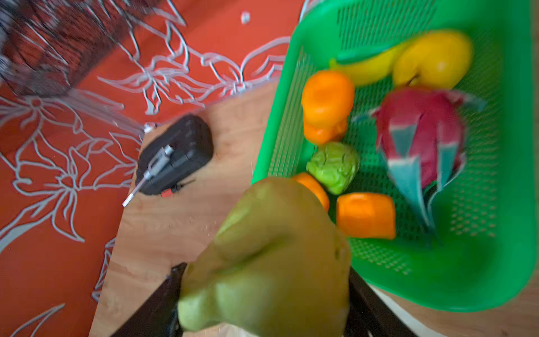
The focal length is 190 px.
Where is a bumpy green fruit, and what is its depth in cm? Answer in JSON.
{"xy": [333, 166], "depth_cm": 25.8}
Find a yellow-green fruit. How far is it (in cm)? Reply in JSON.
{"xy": [271, 248], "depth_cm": 7.4}
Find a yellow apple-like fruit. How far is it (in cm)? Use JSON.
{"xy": [434, 61], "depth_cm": 22.8}
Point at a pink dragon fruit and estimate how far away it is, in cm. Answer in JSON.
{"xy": [419, 137], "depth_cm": 20.2}
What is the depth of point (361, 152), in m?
0.306
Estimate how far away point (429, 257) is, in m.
0.208
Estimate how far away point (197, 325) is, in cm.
7.0
